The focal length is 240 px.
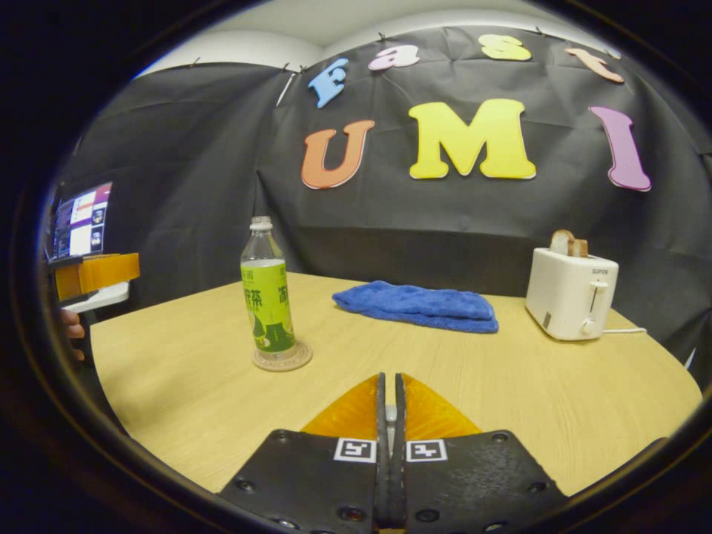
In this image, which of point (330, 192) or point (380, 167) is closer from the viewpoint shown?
point (380, 167)

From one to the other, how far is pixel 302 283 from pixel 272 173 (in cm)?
57.0

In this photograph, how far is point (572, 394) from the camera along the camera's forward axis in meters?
0.15

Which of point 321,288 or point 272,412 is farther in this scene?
point 321,288

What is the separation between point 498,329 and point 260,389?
0.39m

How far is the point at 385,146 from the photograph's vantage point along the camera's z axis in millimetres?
652

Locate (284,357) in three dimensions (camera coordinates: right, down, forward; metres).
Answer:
(-0.105, 0.140, 0.298)

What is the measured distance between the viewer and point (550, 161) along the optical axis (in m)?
0.38

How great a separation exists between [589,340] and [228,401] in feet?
1.87

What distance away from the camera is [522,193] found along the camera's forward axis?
0.45m

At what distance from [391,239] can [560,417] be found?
62.1 cm

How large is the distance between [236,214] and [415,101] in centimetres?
84.9

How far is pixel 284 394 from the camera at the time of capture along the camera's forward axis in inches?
8.84

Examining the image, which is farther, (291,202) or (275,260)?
(291,202)

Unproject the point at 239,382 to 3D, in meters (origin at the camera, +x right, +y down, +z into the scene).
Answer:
(-0.156, 0.160, 0.239)

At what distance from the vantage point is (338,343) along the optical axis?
0.36 metres

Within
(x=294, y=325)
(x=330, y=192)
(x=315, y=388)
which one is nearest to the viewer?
(x=315, y=388)

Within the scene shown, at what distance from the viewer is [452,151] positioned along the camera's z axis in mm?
537

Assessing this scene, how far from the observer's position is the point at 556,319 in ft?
0.92

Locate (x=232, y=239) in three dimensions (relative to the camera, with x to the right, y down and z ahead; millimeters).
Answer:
(-542, -137, 919)

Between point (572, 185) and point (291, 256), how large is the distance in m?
0.97

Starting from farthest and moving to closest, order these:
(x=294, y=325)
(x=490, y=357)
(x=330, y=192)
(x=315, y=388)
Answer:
(x=330, y=192), (x=294, y=325), (x=490, y=357), (x=315, y=388)

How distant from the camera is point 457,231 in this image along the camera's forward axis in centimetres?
55.9
